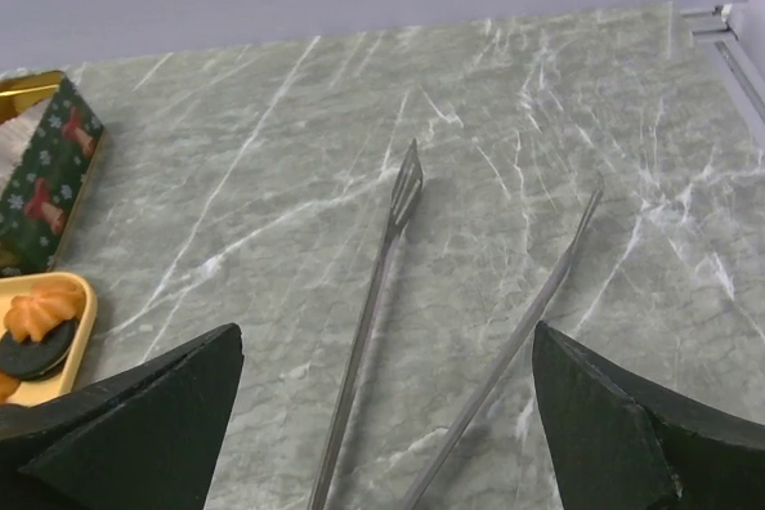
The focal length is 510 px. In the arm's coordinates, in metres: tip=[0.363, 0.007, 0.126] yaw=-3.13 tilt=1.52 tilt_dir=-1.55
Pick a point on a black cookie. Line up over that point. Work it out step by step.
Black cookie: pixel (35, 348)
Going straight down, the gripper lands at: (423, 460)
Gap right in the image ≈ -0.220 m
Gap up in the image ≈ 0.062 m
Image right, in the arm's axes = (cos(yaw), sin(yaw)) = (cos(-3.13), sin(-3.13)) = (-1.000, -0.012)
Image up, in the arm's axes = (-sin(yaw), cos(yaw)) = (0.012, -1.000)
Move = gap right × image right + gap up × image up = -0.220 × (-1.000, -0.012) + 0.062 × (0.012, -1.000) = (0.221, -0.059) m
Target = tip + move = (0.363, 0.007) + (0.221, -0.059) = (0.584, -0.052) m
Length of the move = √(0.221² + (-0.059)²) = 0.229 m
Already lined up (within 0.02 m)? 0.229 ≥ 0.02, so no
